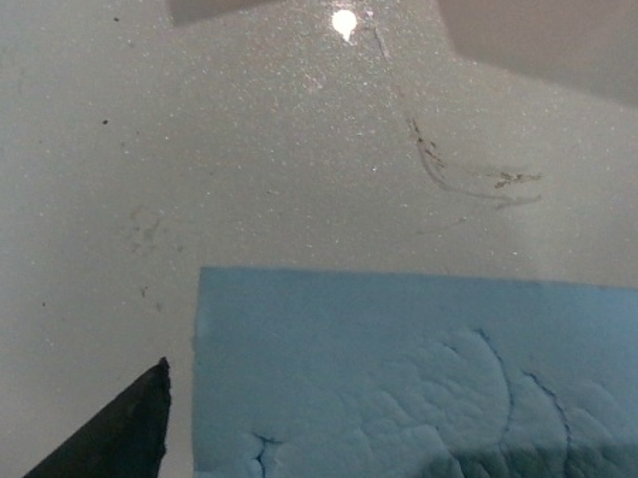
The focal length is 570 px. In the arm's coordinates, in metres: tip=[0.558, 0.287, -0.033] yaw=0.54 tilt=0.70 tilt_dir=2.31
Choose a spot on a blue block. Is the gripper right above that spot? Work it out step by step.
Blue block: pixel (399, 426)
Going straight down, the gripper lands at: (380, 371)
Error right in the picture ≈ 0.005 m
Error up in the picture ≈ -0.004 m
Picture right, in the arm's axes = (cos(yaw), sin(yaw)) = (cos(0.54), sin(0.54)) = (0.858, 0.514)
Picture up, in the arm's axes = (-sin(yaw), cos(yaw)) = (-0.514, 0.858)
Move = error right × picture right + error up × picture up = 0.005 × (0.858, 0.514) + (-0.004) × (-0.514, 0.858) = (0.006, -0.001) m
New position = tip + move = (0.558, 0.287) + (0.006, -0.001) = (0.564, 0.286) m
Length of the move = √(0.006² + (-0.001)²) = 0.006 m
Lined up (within 0.02 m)? 0.006 < 0.02, so yes
